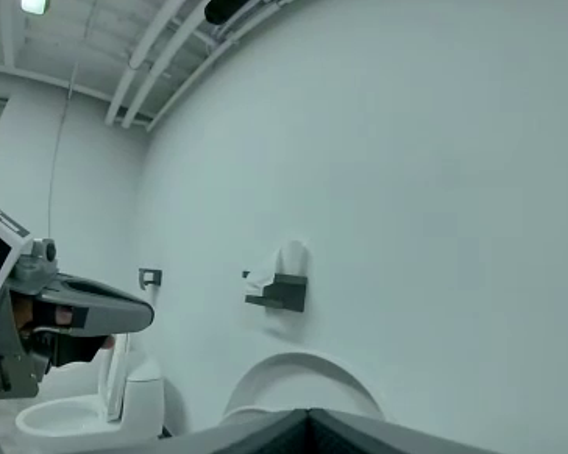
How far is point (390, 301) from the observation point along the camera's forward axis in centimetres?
45.2

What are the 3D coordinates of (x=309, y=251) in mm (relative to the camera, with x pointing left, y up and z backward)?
(-70, -67, -641)

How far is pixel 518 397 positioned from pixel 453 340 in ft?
0.552

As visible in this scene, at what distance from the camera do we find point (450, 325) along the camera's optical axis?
35.5 centimetres

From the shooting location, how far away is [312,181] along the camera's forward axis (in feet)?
2.292

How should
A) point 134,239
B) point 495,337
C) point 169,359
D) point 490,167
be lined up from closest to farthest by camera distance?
point 495,337
point 490,167
point 169,359
point 134,239

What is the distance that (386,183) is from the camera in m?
0.537

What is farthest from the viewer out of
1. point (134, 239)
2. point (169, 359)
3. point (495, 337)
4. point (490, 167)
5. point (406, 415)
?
point (134, 239)

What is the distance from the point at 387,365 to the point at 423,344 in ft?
0.307

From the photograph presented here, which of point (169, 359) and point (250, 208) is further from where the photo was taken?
point (169, 359)

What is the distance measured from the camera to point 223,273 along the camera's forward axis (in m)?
0.898

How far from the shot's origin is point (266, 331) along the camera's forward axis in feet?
2.217

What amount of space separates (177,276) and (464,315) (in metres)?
1.253

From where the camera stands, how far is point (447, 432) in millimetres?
277

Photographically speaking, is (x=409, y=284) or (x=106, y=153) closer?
(x=409, y=284)

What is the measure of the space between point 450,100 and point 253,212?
0.669 m

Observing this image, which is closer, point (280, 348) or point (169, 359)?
point (280, 348)

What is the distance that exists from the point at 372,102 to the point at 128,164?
8.395 ft

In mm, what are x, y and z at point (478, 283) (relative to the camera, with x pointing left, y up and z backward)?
(-358, -85, -344)

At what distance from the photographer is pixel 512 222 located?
1.085 feet

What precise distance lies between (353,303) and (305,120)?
1.999 ft

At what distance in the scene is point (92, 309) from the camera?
15.8 centimetres

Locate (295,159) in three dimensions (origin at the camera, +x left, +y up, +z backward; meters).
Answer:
(-0.035, 0.216, -0.772)
